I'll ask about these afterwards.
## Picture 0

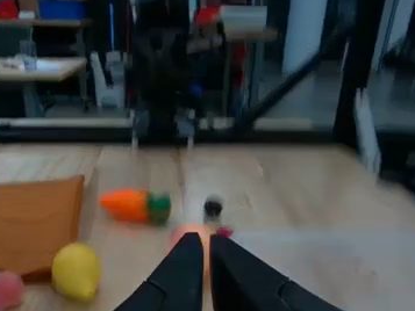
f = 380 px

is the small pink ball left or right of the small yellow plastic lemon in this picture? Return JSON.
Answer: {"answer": "left"}
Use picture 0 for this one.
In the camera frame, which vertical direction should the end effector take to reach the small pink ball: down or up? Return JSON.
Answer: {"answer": "down"}
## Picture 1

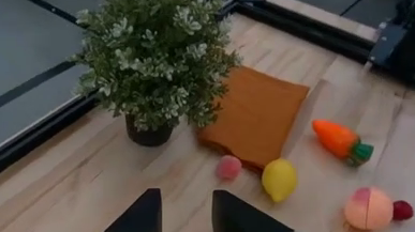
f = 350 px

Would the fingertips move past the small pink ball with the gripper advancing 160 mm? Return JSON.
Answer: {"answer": false}
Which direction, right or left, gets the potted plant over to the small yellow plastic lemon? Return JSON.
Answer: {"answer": "right"}
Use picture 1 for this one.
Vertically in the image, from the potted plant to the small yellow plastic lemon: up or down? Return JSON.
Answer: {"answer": "down"}
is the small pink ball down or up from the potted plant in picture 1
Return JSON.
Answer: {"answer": "down"}
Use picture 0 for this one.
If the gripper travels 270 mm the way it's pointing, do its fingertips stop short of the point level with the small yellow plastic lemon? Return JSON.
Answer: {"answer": false}
